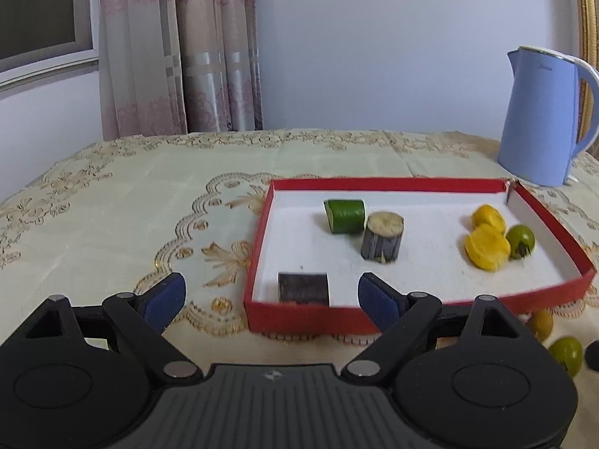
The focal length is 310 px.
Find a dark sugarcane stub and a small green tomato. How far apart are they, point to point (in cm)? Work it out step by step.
Dark sugarcane stub: pixel (303, 288), depth ≈ 19.7 cm
Small green tomato: pixel (521, 240), depth ≈ 22.8 cm
Offset across the image ≈ 21.7 cm
Depth offset = 22.8 - 19.7 = 3.1 cm
Total distance = √(offset across the image² + depth offset²) = √(21.7² + 3.1²) = 21.9 cm
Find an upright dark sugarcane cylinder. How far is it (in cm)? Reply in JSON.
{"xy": [383, 237], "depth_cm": 24.7}
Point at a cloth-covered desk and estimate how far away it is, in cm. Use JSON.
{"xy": [108, 217], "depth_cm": 35.9}
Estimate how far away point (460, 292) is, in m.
0.219
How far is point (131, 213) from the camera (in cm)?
36.8
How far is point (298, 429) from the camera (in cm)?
4.3
